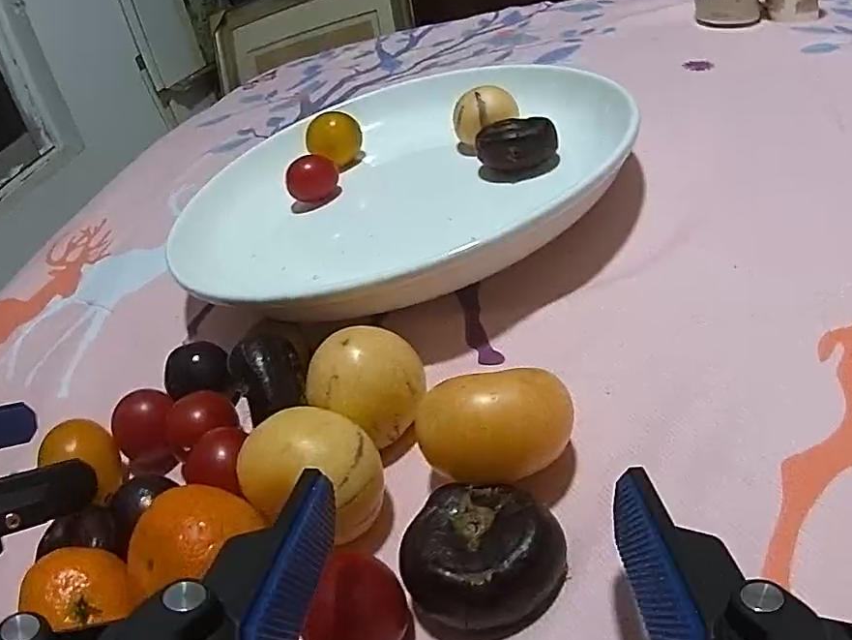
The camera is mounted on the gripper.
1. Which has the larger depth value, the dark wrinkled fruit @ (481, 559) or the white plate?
The white plate
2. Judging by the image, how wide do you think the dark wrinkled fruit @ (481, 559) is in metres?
0.040 meters
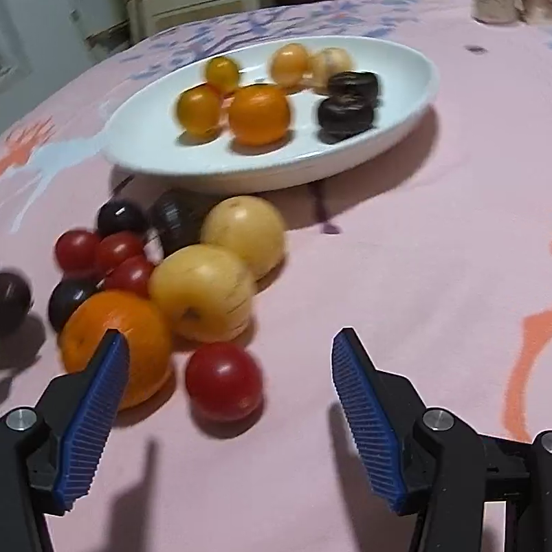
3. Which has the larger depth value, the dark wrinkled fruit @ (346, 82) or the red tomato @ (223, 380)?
The dark wrinkled fruit
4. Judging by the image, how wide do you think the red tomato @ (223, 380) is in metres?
0.027 meters
